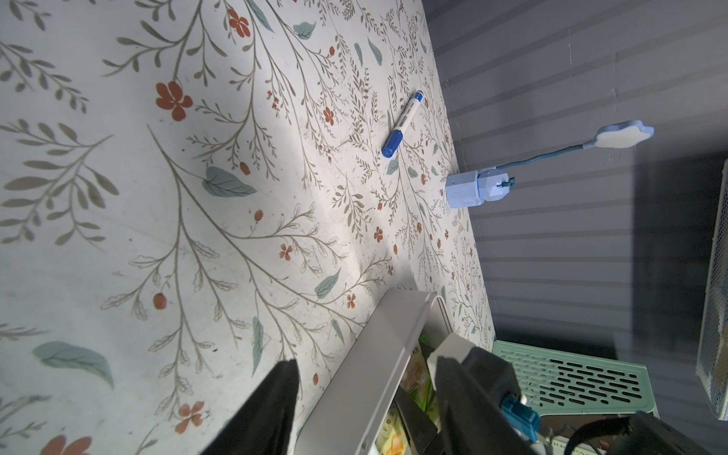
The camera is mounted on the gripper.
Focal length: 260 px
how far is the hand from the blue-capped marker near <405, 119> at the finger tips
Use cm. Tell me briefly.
About 30.6 centimeters.
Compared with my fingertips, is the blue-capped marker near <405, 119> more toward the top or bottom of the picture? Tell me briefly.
The blue-capped marker near <405, 119> is closer to the top edge than the fingertips.
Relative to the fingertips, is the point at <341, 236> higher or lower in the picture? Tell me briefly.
In the picture, the point at <341, 236> appears higher than the fingertips.
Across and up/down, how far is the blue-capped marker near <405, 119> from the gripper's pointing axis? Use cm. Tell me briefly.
You'd move 5.7 centimeters to the right and 5.6 centimeters up.
